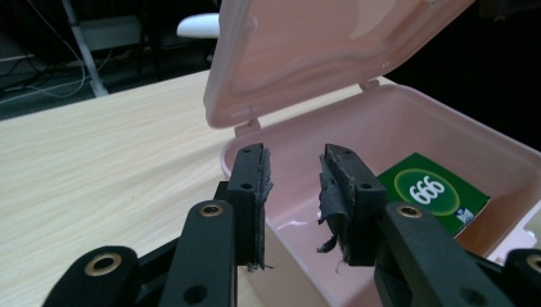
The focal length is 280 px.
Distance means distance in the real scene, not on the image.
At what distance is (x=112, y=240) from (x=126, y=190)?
66 mm

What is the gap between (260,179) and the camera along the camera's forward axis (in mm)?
83

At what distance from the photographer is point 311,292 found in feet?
0.454

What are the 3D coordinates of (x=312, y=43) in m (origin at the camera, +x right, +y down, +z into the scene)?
(0.029, -0.075, 0.188)

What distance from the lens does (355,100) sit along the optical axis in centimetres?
27.1

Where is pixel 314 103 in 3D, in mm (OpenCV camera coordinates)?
(78, -89, 495)

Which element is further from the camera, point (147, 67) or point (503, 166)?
point (147, 67)

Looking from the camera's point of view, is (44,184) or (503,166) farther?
(44,184)

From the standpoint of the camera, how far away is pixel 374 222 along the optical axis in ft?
0.249

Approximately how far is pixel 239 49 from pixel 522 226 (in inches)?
7.62

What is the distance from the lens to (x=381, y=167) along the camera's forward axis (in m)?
0.338

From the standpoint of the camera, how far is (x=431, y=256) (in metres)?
0.055

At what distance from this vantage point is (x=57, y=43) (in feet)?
5.353

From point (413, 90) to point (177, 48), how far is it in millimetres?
1163

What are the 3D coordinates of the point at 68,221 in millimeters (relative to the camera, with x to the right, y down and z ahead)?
(-211, 71, 290)

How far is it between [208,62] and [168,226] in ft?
6.154

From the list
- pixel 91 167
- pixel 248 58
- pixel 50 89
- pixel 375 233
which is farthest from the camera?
pixel 50 89

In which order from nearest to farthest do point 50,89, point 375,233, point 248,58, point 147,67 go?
1. point 375,233
2. point 248,58
3. point 50,89
4. point 147,67

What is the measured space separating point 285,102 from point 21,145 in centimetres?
37.3

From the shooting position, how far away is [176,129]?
1.366 ft

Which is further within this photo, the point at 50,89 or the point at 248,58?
the point at 50,89

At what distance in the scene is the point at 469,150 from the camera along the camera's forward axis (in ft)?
0.841

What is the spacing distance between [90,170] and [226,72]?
0.922 feet
